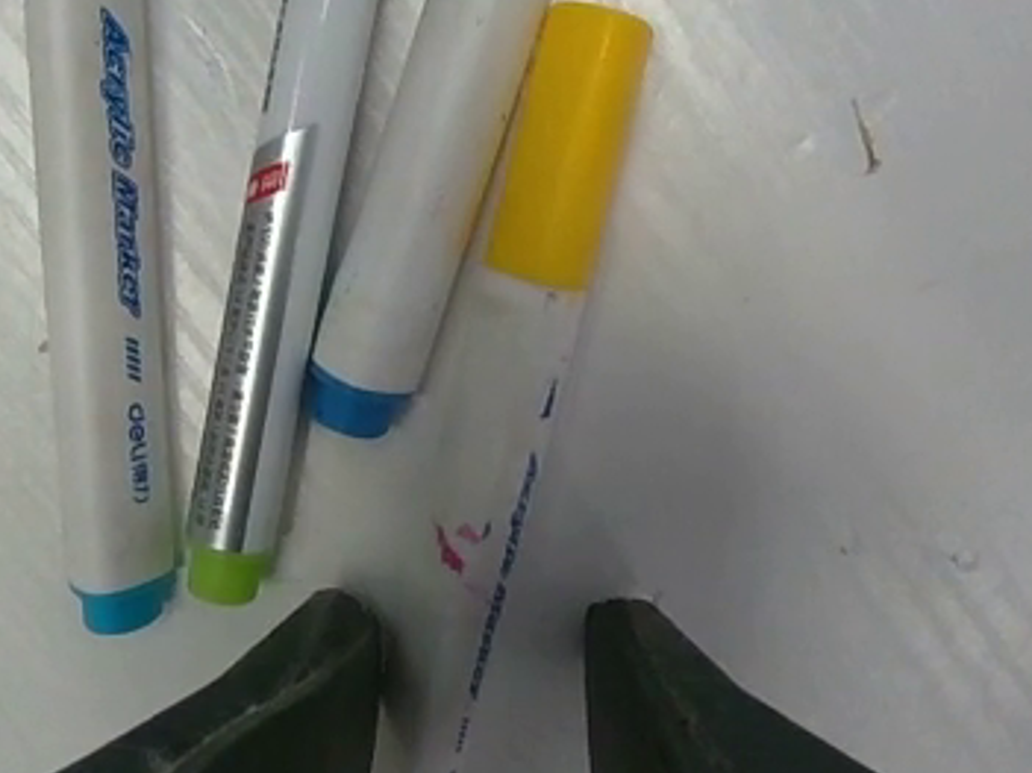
[INFO] the yellow pen cap camera depth: 0.13 metres
[INFO] the yellow pen cap len: 0.03 metres
